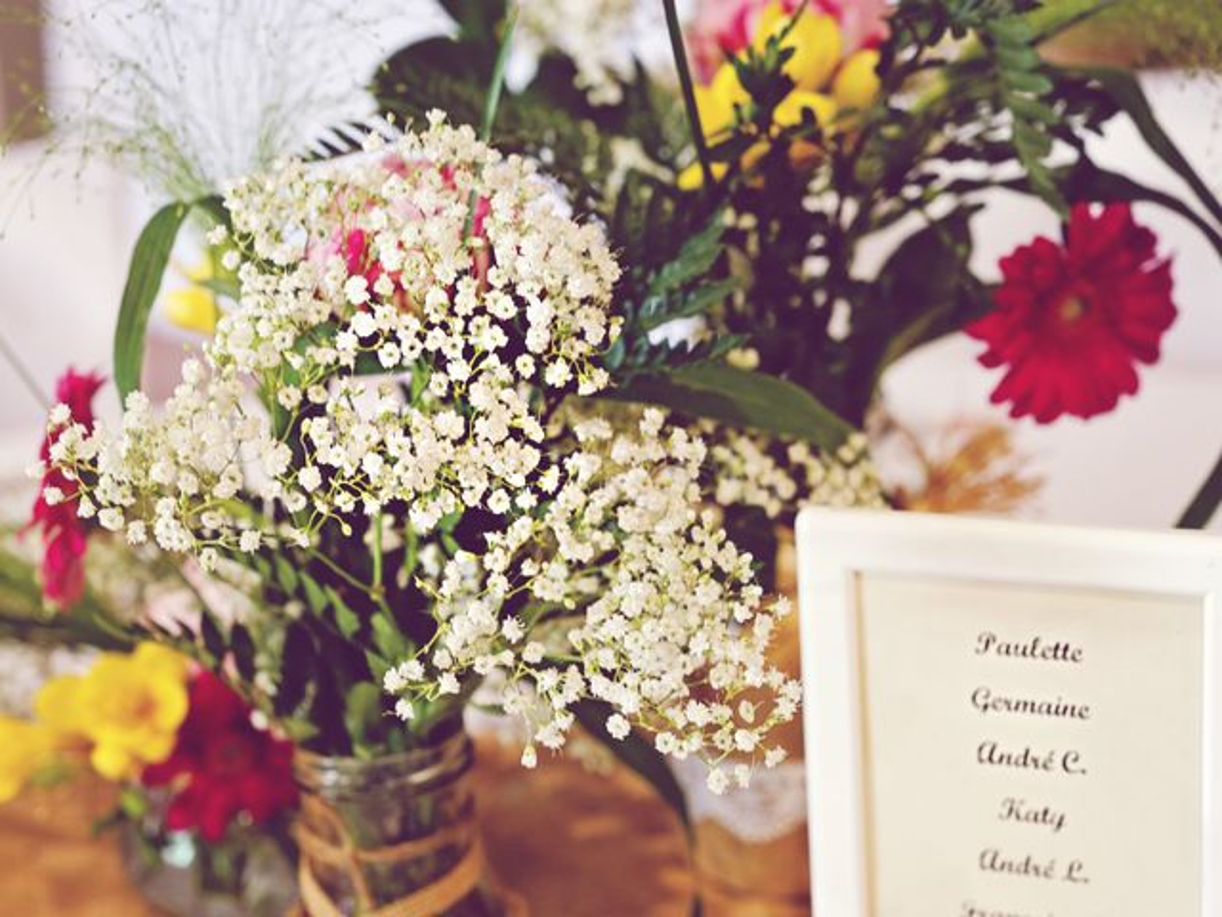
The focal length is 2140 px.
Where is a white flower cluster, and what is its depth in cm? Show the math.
Pixel: (371, 352)
Edges: (104, 524), (592, 226)
Span in the image = sqrt((592 - 104)**2 + (524 - 226)**2) = 572 px
Real span ~ 20.5 cm
Depth = focal length * real span / span in the image = 2140 * 20.5 / 572 = 76.7 cm
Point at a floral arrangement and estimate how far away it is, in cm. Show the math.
Pixel: (436, 472)
Edges: (212, 237), (745, 770)
Span in the image = sqrt((745 - 212)**2 + (770 - 237)**2) = 754 px
Real span ~ 27.3 cm
Depth = focal length * real span / span in the image = 2140 * 27.3 / 754 = 77.5 cm
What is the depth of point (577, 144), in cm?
97.0
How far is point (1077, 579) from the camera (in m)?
0.759
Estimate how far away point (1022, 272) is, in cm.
89.2
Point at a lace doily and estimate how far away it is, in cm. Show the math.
Pixel: (749, 803)
Edges: (684, 791), (804, 809)
Span in the image = sqrt((804 - 684)**2 + (809 - 791)**2) = 121 px
Real span ~ 5.6 cm
Depth = focal length * real span / span in the image = 2140 * 5.6 / 121 = 99.0 cm
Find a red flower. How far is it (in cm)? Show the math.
Pixel: (65, 509)
Edges: (56, 604), (73, 369)
Span in the image = sqrt((73 - 56)**2 + (604 - 369)**2) = 236 px
Real span ~ 9.7 cm
Depth = focal length * real span / span in the image = 2140 * 9.7 / 236 = 88.0 cm
